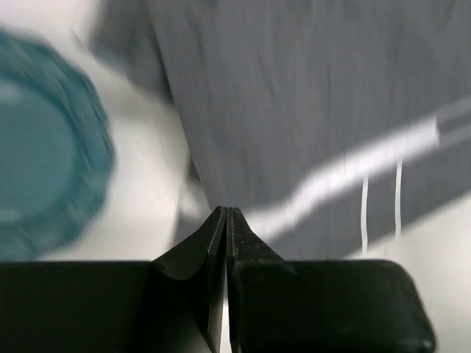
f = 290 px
How far is the teal plate at (37, 147) from me, looking through this camera (inches)?
9.9

Gripper needs to go left or right to reach the teal plate at (37, 147)?
left

